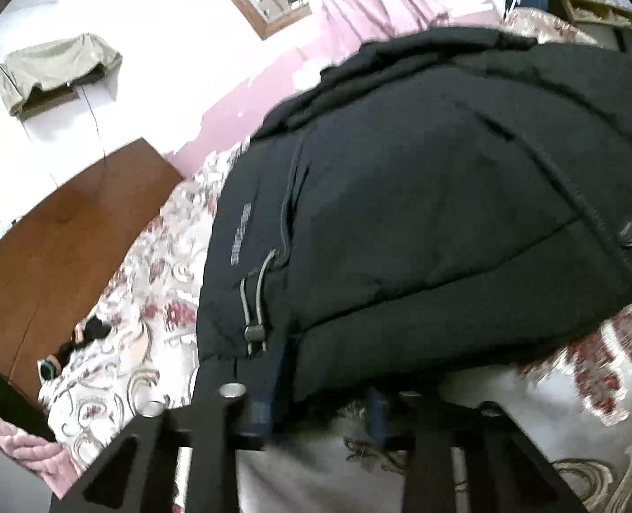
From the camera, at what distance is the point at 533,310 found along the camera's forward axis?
0.231ft

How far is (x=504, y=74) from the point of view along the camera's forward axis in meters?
0.14

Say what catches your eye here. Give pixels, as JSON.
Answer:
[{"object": "teal ring", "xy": [49, 367]}, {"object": "brown wooden headboard", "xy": [58, 244]}, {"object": "metal snap button", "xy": [630, 236]}]

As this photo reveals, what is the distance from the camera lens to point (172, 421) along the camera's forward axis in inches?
2.51

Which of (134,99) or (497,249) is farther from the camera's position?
(134,99)

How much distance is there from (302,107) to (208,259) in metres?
0.23

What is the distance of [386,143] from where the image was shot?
14.9 cm

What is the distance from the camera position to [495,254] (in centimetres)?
8.6

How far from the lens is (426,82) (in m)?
0.19

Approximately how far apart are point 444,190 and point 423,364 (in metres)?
0.08

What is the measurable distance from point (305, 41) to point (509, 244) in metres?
1.42

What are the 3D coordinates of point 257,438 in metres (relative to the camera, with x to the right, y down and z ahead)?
(-0.017, 0.051, 0.063)

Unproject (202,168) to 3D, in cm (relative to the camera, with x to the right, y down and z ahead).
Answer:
(-57.6, -45.3, 126.8)

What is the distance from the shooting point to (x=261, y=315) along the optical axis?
137 mm

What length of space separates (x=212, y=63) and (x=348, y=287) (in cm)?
153.5

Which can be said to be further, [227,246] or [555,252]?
[227,246]

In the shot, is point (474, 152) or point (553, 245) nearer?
point (553, 245)

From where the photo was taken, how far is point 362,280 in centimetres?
11.2
